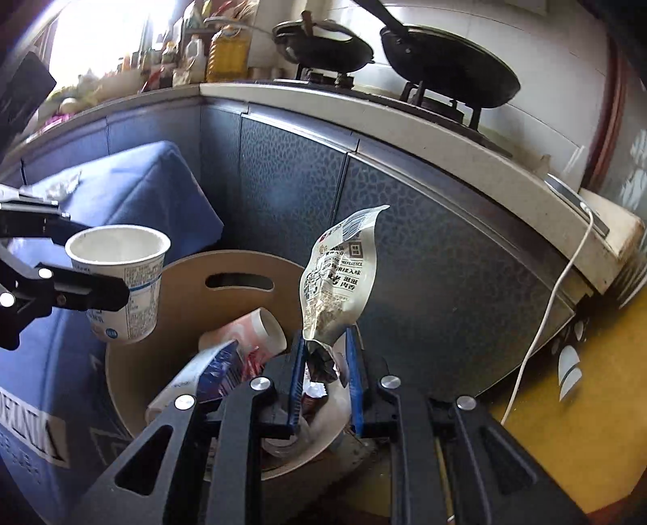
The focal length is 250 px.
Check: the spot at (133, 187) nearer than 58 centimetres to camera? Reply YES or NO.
YES.
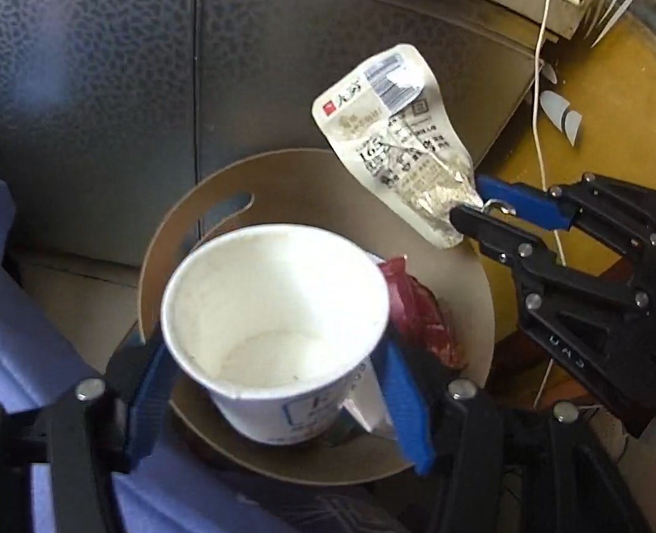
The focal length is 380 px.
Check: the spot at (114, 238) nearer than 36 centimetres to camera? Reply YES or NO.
NO.
